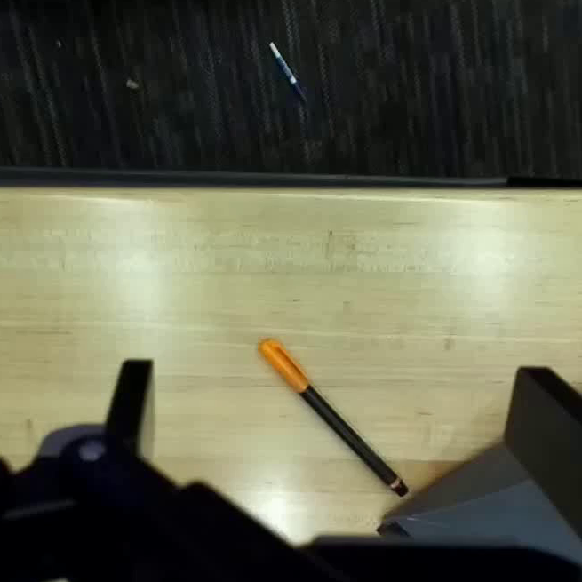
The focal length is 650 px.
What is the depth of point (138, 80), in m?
1.21
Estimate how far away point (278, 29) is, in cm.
118.5
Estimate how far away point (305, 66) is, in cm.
119.7
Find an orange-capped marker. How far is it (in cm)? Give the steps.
Position in the image: (330, 417)
Opposite edges: (262, 340), (401, 496)
Apparent size = √((401 − 262)² + (496 − 340)²) = 209 px
True size ≈ 14.6 cm
Depth = focal length × true size / apparent size = 650 × 14.6 / 209 = 45.4 cm
